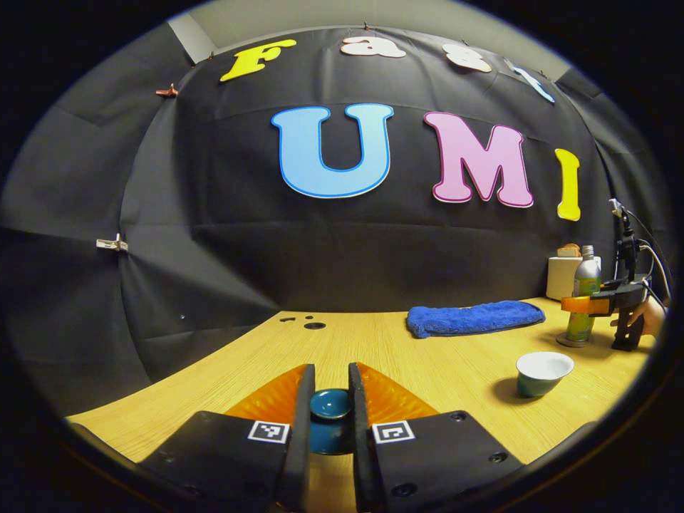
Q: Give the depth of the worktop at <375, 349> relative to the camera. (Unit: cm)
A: Roughly 40.0 cm
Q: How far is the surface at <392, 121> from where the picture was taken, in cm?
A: Roughly 52.6 cm
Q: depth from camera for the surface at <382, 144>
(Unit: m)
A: Roughly 0.537 m
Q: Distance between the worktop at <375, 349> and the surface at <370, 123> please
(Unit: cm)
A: Roughly 62.8 cm
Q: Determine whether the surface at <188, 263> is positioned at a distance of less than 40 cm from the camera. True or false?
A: False
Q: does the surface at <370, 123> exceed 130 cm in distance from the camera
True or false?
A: False
